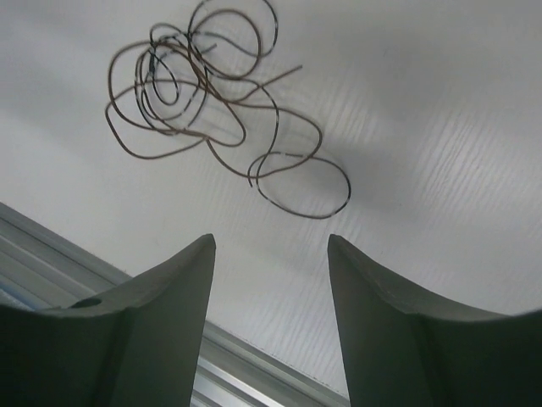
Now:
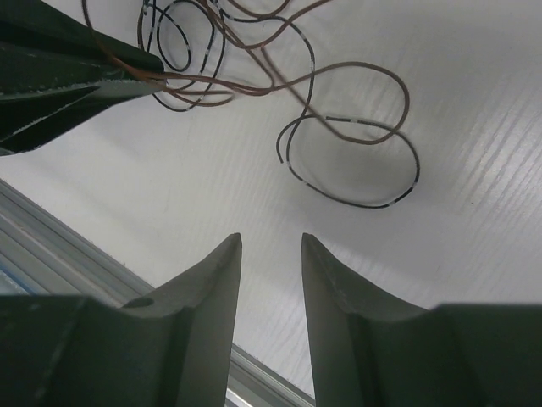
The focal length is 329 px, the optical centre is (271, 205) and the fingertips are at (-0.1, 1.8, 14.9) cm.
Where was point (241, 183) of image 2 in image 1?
[220, 203]
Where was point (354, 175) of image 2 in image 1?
[306, 196]
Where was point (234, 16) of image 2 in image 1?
[216, 74]
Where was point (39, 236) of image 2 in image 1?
[38, 253]
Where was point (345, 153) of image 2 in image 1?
[299, 180]
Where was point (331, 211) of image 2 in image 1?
[290, 222]
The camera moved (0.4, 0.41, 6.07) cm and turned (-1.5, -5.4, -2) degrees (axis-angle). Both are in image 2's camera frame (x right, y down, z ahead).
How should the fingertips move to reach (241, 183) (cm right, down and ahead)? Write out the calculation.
Same point in image 1: (220, 203)
Lens distortion: small, but the parallax is too slight for a reliable depth
Estimated depth ≈ 20.6 cm
Right of the camera = (x − centre x) × depth ÷ focal length = (241 − 271) × 20.6 ÷ 329 = -1.9 cm
Down from the camera = (y − centre y) × depth ÷ focal length = (183 − 205) × 20.6 ÷ 329 = -1.4 cm
Offset = (right, down, depth) − fingertips = (-1.9, -1.4, 20.6) − (-0.1, 1.8, 14.9) = (-1.8, -3.2, 5.7) cm
Is that point where the fingertips would close? no
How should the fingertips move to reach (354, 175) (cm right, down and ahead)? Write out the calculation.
Same point in image 1: (306, 196)
Lens distortion: small
Corrected for the turn = (306, 196) rotated by (1.5, 5.4, 2) degrees = (338, 189)
Parallax in x = 338 − 354 = -16 px
Pixels from centre = 338 − 271 = 67 px
Depth = (focal length × move right − pixels from centre × move ahead) ÷ parallax = (329 × 0.4 − 67 × 6.07) ÷ (-16) = (131.6 − 406.69) ÷ (-16) = -275.09 ÷ (-16) = 17.2 cm
Right of the camera = (x − centre x) × depth ÷ focal length = (354 − 271) × 17.2 ÷ 329 = 4.3 cm
Down from the camera = (y − centre y) × depth ÷ focal length = (175 − 205) × 17.2 ÷ 329 = -1.6 cm
Offset = (right, down, depth) − fingertips = (4.3, -1.6, 17.2) − (-0.1, 1.8, 14.9) = (4.4, -3.4, 2.3) cm
Is that point where the fingertips would close? no
